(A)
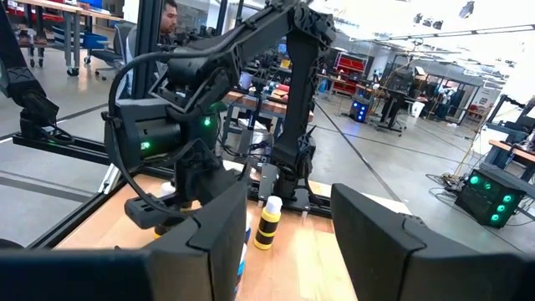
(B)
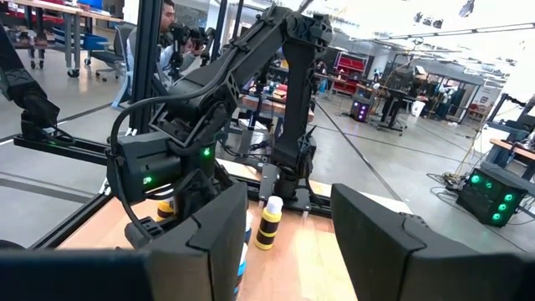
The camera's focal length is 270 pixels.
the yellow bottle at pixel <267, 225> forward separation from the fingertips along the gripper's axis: 0.309 m
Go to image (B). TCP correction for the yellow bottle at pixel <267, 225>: 0.009 m to the left, 0.243 m down
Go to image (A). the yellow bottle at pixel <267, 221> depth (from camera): 0.481 m
